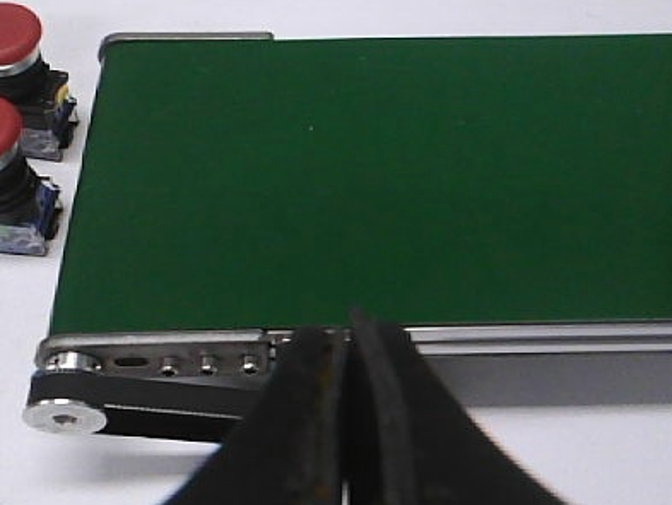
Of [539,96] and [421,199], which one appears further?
[539,96]

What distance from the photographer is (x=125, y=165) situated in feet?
1.119

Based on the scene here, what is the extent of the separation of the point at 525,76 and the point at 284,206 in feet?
0.420

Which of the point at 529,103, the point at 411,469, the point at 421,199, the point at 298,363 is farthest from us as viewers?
the point at 529,103

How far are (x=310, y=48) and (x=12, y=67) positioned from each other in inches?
5.29

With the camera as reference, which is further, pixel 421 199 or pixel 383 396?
pixel 421 199

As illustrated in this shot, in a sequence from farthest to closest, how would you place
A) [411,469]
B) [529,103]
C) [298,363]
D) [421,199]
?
[529,103]
[421,199]
[298,363]
[411,469]

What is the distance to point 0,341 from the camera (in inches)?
14.77

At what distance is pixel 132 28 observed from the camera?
0.486 meters

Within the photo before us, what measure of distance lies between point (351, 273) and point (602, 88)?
0.148 m

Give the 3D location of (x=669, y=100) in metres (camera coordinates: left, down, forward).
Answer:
(-0.145, -0.066, 0.362)

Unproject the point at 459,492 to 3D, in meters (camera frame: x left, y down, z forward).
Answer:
(-0.011, 0.021, 0.075)

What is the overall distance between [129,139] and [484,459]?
11.54 inches

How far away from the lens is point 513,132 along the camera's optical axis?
1.157ft

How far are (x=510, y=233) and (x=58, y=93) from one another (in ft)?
0.753

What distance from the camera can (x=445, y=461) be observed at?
8.1 centimetres

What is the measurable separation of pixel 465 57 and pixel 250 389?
0.177m

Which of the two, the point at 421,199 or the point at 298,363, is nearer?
the point at 298,363

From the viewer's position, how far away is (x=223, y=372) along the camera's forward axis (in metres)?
0.308

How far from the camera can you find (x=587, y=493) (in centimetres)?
34.1

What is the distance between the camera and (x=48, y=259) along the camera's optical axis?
0.399m

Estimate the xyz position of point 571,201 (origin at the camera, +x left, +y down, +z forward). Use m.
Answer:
(-0.094, -0.020, 0.333)

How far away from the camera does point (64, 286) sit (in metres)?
0.310
